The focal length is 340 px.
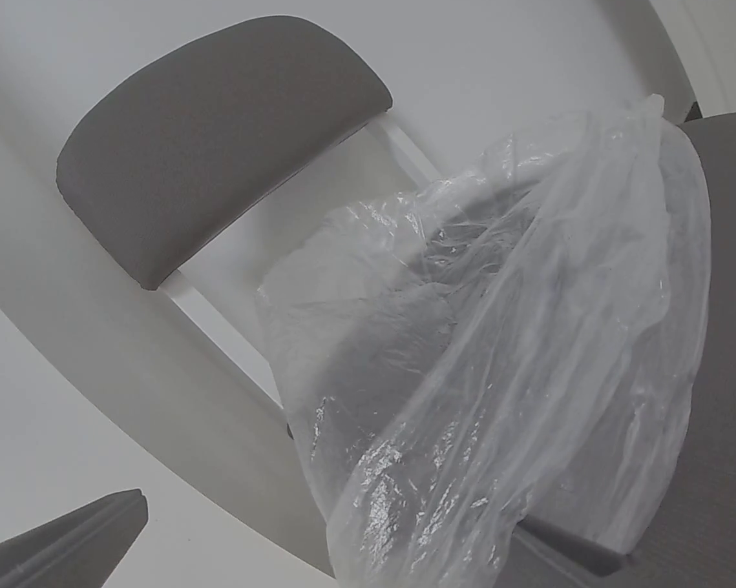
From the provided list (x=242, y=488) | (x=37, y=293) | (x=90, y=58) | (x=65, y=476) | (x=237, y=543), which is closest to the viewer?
(x=65, y=476)

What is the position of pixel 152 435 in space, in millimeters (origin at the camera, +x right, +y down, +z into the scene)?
(-178, 118, 226)

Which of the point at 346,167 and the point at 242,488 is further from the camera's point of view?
the point at 346,167

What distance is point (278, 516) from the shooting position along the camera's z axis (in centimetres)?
29.6

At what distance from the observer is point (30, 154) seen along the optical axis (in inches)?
13.23

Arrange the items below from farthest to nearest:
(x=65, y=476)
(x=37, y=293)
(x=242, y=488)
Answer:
(x=242, y=488), (x=37, y=293), (x=65, y=476)

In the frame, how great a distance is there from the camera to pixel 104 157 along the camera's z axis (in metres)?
0.242

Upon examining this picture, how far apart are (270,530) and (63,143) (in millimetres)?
610

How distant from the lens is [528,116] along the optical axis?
620mm

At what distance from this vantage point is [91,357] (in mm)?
224

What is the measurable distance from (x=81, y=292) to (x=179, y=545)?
286mm

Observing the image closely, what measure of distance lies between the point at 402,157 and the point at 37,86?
586 mm

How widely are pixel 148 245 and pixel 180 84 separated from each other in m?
0.181

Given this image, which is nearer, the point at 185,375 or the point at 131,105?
the point at 131,105

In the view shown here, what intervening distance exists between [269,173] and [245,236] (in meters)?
0.183

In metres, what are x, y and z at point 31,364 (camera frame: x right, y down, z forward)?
(-0.248, 0.047, 0.166)

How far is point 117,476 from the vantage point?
199 mm

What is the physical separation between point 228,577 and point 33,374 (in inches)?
10.78

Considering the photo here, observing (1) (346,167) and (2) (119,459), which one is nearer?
(2) (119,459)

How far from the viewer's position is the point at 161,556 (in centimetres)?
22.1

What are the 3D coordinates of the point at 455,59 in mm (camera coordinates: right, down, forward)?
(175, -424, 551)

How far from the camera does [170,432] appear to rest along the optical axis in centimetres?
25.2

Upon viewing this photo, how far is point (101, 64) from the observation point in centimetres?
35.8
